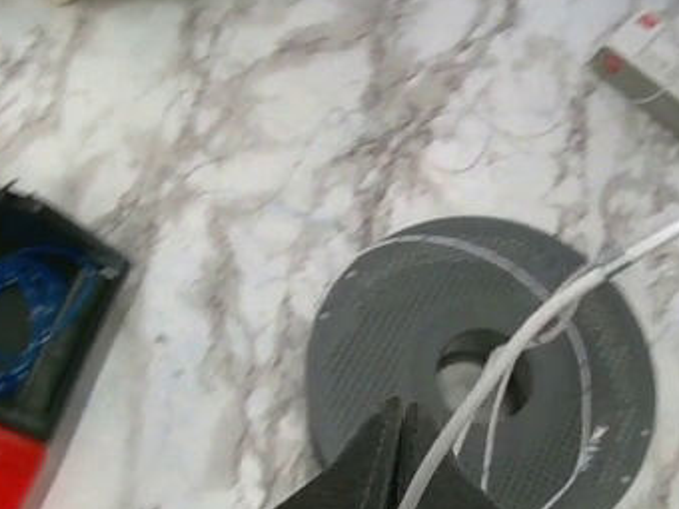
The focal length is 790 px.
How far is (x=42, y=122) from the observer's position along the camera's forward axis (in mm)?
575

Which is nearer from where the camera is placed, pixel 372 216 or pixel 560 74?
pixel 372 216

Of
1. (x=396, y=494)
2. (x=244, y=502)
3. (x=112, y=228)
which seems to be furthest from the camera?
(x=112, y=228)

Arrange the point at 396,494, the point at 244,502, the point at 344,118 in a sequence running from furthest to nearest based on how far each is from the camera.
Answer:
the point at 344,118 → the point at 244,502 → the point at 396,494

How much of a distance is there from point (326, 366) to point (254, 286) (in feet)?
0.368

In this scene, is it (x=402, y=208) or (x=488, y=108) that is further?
(x=488, y=108)

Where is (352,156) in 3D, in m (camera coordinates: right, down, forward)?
(0.011, -0.069, 0.568)

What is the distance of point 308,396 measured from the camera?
421 millimetres

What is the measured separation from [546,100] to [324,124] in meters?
0.170

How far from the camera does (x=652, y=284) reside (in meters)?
0.527

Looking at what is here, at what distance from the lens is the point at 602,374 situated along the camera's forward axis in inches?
16.85

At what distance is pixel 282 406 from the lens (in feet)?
1.597

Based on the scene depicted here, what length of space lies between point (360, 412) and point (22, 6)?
1.345 ft

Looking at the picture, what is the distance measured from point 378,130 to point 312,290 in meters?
0.135

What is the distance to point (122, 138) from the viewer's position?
0.571 m

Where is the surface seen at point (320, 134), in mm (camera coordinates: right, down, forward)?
(-12, -85, 575)

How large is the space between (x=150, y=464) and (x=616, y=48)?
436 millimetres

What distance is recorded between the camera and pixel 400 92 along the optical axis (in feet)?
1.950

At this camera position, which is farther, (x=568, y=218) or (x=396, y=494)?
(x=568, y=218)

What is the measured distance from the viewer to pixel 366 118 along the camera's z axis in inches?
22.93

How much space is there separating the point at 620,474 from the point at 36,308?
0.355m

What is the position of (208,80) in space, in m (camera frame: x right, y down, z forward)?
(-0.092, -0.124, 0.594)

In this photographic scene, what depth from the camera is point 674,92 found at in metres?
0.562
